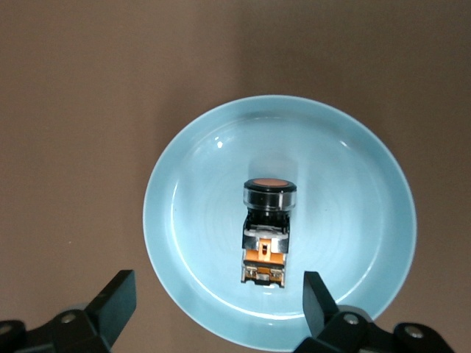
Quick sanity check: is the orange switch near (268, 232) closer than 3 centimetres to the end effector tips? no
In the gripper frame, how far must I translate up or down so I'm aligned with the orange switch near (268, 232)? 3 centimetres up
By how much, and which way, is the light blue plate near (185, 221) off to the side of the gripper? 3 centimetres to the left
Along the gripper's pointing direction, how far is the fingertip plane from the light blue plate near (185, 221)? 6 centimetres
